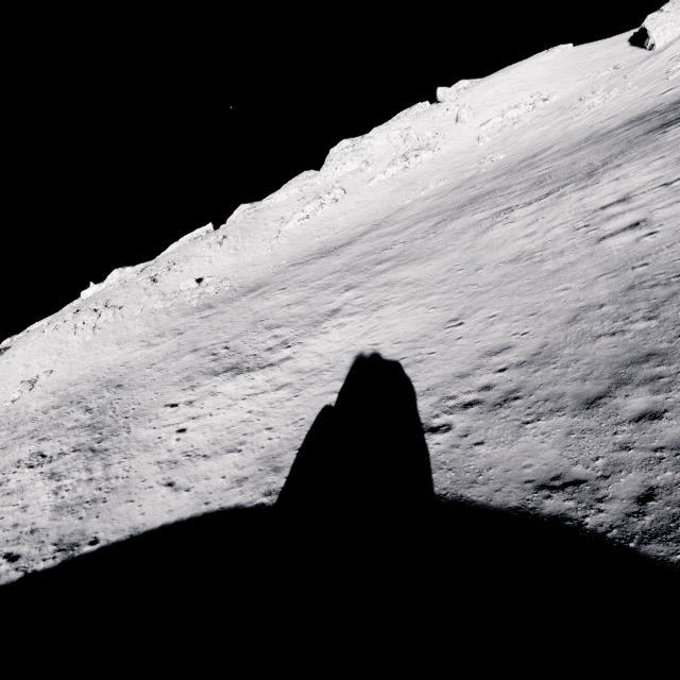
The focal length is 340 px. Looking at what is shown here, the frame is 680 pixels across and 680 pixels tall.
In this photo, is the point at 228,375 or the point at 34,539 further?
the point at 228,375

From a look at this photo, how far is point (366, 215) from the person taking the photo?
4934 centimetres

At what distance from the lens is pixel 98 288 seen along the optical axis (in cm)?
6322

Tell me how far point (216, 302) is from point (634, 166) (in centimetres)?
3854

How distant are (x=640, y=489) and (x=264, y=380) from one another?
1645 centimetres

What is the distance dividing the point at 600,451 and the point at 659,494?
130cm

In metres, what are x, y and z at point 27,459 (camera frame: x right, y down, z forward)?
(-19.60, 7.49, 21.30)

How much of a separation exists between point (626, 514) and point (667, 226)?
11732mm

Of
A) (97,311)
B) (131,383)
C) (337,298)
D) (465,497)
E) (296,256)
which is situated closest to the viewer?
(465,497)

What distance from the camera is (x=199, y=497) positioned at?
12945mm

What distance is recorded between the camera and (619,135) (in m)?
25.8

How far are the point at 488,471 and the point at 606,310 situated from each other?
264 inches

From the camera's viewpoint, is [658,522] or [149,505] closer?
[658,522]

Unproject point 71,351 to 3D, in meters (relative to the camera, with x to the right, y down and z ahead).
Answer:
(-33.51, 1.39, 42.47)

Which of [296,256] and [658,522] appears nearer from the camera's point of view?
[658,522]

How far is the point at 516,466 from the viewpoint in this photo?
787 cm

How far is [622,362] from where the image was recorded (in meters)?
8.68

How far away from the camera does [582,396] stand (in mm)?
8500

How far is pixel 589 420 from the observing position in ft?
25.7

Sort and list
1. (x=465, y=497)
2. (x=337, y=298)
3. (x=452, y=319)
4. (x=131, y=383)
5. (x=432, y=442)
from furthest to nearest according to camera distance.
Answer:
(x=131, y=383) > (x=337, y=298) > (x=452, y=319) > (x=432, y=442) > (x=465, y=497)

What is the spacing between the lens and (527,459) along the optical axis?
25.8 feet

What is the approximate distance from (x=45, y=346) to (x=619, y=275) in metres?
60.8

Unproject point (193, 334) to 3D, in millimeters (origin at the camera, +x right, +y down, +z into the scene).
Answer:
(-13898, -556, 32344)
